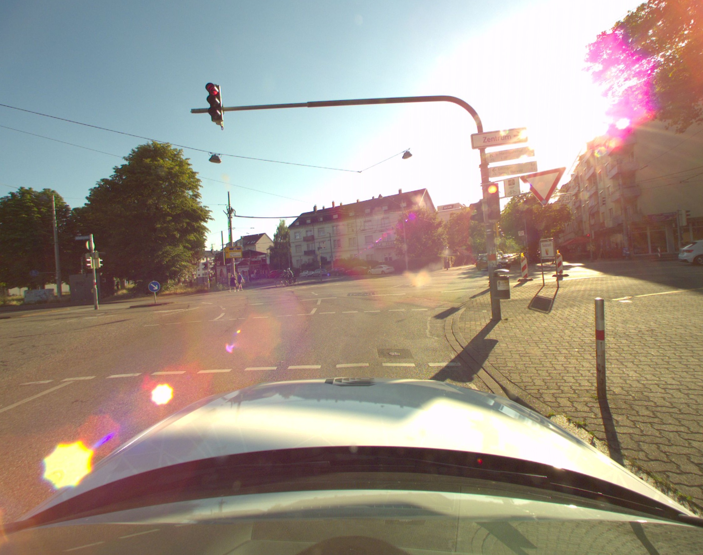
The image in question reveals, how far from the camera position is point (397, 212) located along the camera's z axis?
217ft

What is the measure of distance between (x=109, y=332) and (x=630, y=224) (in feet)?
145

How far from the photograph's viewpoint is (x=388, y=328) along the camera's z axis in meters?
6.98

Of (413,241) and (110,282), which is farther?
(413,241)

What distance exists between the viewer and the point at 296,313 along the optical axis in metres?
9.52

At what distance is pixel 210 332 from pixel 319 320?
2.75m

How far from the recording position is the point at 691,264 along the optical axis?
1750 centimetres

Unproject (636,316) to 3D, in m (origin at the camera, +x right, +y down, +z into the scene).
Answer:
(5.58, 0.74, 6.09)

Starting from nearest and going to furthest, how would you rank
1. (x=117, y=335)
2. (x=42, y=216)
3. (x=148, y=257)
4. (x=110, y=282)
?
1. (x=117, y=335)
2. (x=148, y=257)
3. (x=110, y=282)
4. (x=42, y=216)

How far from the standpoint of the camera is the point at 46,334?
978 cm

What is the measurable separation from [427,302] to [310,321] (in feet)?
14.8

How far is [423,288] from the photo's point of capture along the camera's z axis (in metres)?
15.3

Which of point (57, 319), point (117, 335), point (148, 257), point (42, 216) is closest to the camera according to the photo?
point (117, 335)

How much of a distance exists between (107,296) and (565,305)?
1497 inches

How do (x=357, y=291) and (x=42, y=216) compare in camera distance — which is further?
(x=42, y=216)

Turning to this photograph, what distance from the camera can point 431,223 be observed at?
48.2 meters

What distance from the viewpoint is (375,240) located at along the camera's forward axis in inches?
2731

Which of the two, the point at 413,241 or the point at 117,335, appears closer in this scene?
the point at 117,335

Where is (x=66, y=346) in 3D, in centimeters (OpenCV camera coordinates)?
(-702, 167, 739)

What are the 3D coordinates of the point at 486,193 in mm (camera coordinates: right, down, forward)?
(3060, -1880, 6857)

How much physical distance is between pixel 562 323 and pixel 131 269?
38.7 meters

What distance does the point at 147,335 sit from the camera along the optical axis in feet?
26.3

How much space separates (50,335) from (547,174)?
14.7 meters
